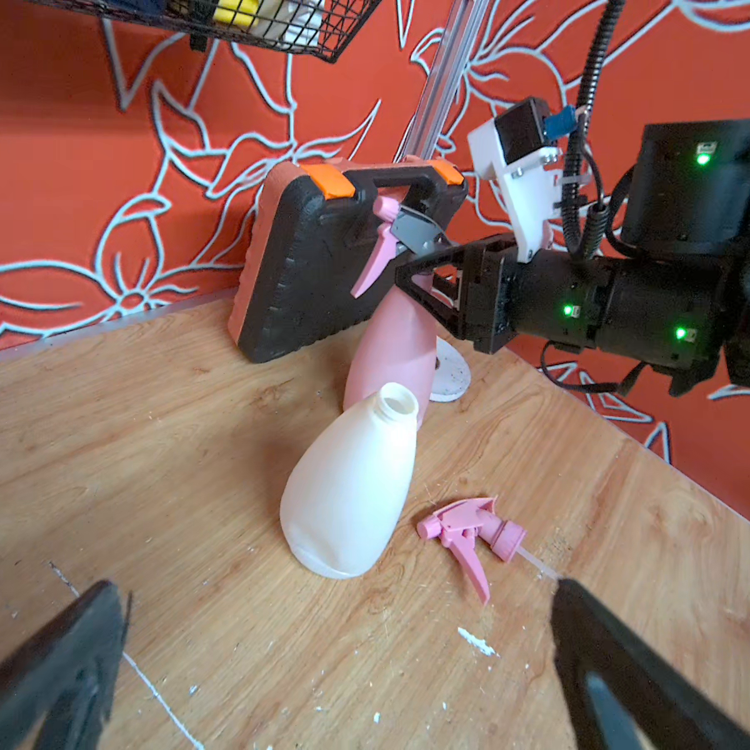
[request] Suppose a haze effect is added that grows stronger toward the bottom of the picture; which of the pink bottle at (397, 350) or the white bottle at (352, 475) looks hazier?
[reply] the white bottle
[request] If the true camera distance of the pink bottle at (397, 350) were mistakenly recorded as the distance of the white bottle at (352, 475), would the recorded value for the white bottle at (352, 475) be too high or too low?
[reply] too high
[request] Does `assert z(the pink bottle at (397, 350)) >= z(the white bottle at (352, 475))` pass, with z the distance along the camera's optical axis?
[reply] yes
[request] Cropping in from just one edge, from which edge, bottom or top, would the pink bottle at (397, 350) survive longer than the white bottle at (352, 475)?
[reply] bottom
